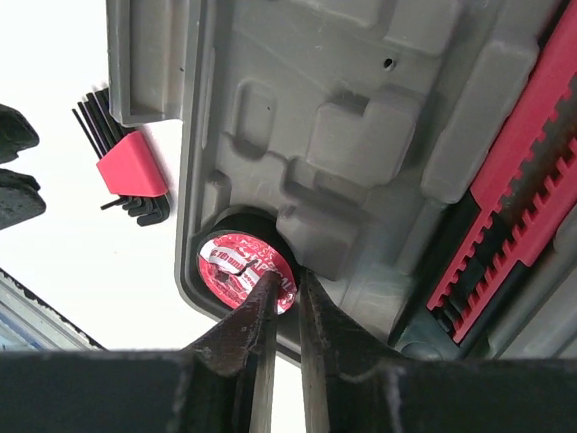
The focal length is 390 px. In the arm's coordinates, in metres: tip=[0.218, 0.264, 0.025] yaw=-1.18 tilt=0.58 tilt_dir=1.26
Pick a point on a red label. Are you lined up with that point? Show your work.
Red label: pixel (233, 260)
Going straight down, the gripper lands at: (288, 278)
Gap right in the image ≈ -0.020 m
Gap up in the image ≈ 0.006 m
Image right, in the arm's axes = (cos(yaw), sin(yaw)) = (cos(-1.18), sin(-1.18)) = (0.381, -0.925)
Image up, in the arm's axes = (-sin(yaw), cos(yaw)) = (0.925, 0.381)
Move = gap right · image right + gap up · image up = -0.020 · (0.381, -0.925) + 0.006 · (0.925, 0.381) = (-0.002, 0.021) m
New position = tip + move = (0.218, 0.264) + (-0.002, 0.021) = (0.216, 0.285) m
Length of the move = √((-0.002)² + 0.021²) = 0.021 m
Lined up (within 0.02 m)? 0.021 ≥ 0.02, so no
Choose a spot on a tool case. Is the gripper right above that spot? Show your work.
Tool case: pixel (417, 139)
Going straight down, the gripper lands at: (288, 278)
Gap right in the image ≈ 0.039 m
Gap up in the image ≈ 0.058 m
Image right, in the arm's axes = (cos(yaw), sin(yaw)) = (cos(-1.18), sin(-1.18)) = (0.381, -0.925)
Image up, in the arm's axes = (-sin(yaw), cos(yaw)) = (0.925, 0.381)
Move = gap right · image right + gap up · image up = 0.039 · (0.381, -0.925) + 0.058 · (0.925, 0.381) = (0.069, -0.014) m
New position = tip + move = (0.218, 0.264) + (0.069, -0.014) = (0.287, 0.250) m
Length of the move = √(0.069² + (-0.014)²) = 0.070 m
Lined up (within 0.02 m)? 0.070 ≥ 0.02, so no
